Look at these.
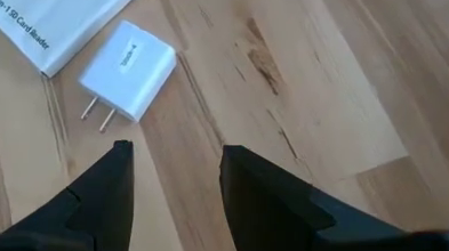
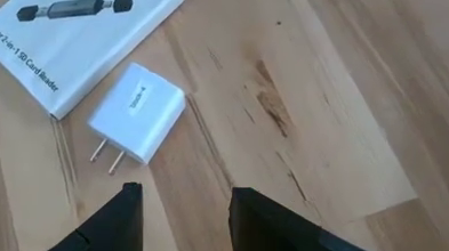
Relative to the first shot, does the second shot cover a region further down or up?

Up

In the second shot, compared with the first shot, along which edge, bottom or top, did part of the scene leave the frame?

Bottom

